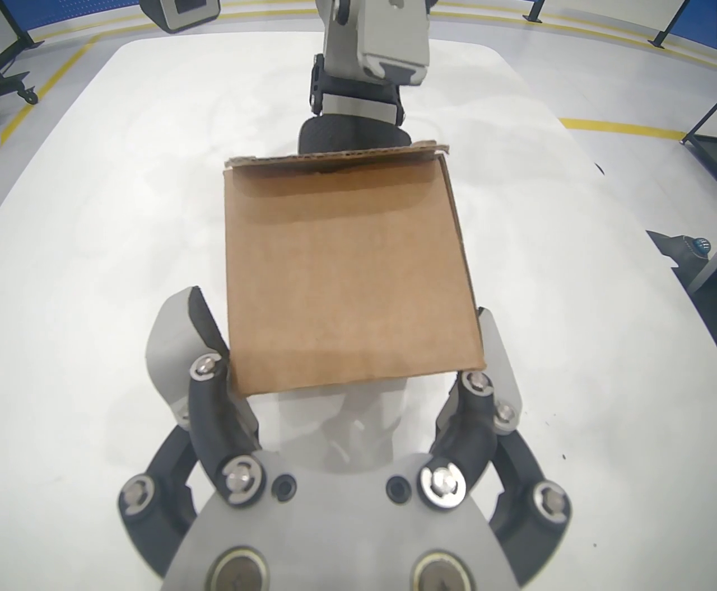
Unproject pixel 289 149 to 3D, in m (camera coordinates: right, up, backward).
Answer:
(-0.050, 0.144, -0.252)

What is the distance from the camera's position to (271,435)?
140 millimetres

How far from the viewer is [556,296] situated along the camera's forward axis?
0.631 ft

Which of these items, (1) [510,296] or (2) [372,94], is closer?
(2) [372,94]

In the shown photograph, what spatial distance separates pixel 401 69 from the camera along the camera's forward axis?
88 mm

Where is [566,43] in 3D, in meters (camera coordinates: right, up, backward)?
(1.776, 2.038, -1.882)

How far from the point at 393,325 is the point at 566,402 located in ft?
0.49

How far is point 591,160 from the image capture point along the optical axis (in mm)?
281

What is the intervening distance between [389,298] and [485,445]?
0.05 m

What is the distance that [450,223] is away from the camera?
10.0cm

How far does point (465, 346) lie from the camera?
88 millimetres

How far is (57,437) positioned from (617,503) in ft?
1.02

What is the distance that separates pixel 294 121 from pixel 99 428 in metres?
0.30

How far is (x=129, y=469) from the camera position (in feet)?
0.42

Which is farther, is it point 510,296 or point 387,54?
point 510,296

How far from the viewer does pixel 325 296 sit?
0.09 metres

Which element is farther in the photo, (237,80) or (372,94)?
(237,80)
